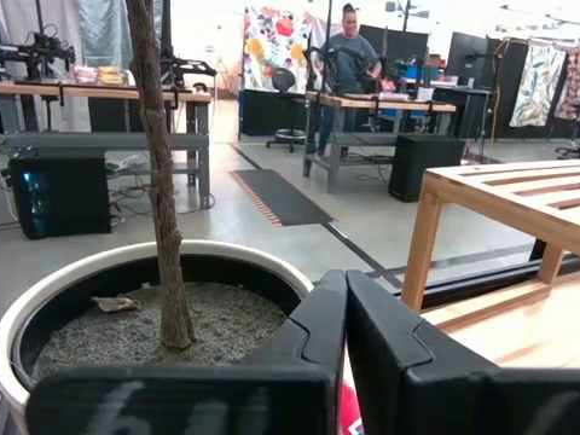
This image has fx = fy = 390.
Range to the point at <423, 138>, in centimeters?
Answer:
Its depth is about 341.5 cm.
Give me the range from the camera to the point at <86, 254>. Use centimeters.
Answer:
That's 231.6 cm.
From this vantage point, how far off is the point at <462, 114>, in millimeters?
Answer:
Looks like 3818 mm.
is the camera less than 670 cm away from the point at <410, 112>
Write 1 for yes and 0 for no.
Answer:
1
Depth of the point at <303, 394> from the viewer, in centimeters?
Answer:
It's roughly 3.5 cm from the lens.
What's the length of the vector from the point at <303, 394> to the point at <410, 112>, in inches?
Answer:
159.2 in or so.
